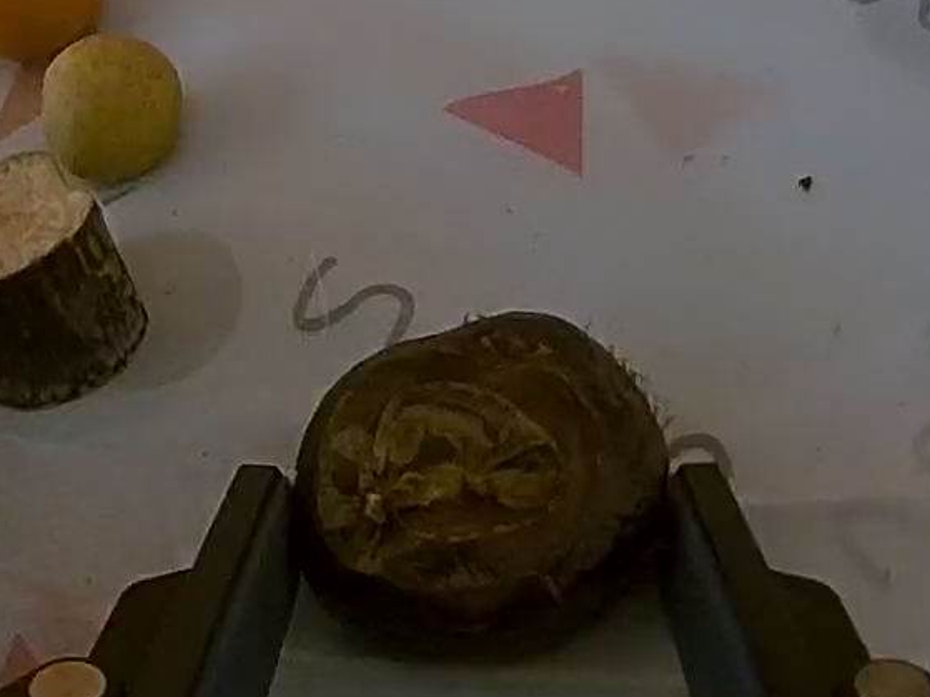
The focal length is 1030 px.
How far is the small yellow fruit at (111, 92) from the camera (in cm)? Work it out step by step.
True size ≈ 2.6 cm
Endpoints: (111, 35), (111, 183)
Size in pixels = 183 - 35 = 148 px
Distance = focal length * true size / size in pixels = 1030 * 2.6 / 148 = 18.1 cm
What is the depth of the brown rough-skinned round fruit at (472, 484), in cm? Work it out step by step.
True size ≈ 4.1 cm
Endpoints: (295, 484), (664, 484)
Size in pixels = 664 - 295 = 369 px
Distance = focal length * true size / size in pixels = 1030 * 4.1 / 369 = 11.4 cm
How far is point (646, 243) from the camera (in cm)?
15.3
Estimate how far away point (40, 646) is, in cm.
11.7
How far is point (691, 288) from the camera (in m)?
0.146
